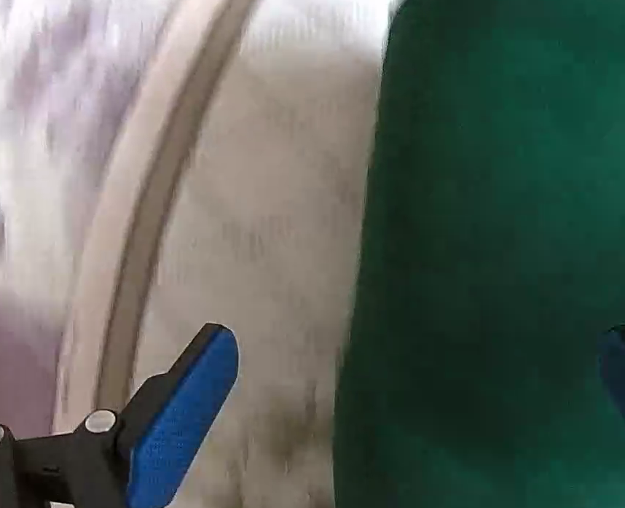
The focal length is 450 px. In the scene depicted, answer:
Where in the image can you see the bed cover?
[280,154]

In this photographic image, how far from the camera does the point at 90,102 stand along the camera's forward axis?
10.99 inches

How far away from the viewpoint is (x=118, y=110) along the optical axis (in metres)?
0.272

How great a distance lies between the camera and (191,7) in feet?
0.884

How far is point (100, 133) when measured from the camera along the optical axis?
273mm

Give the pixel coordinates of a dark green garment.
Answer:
(593, 198)

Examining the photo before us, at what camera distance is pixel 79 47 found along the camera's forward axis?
0.294 meters

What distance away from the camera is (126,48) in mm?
279
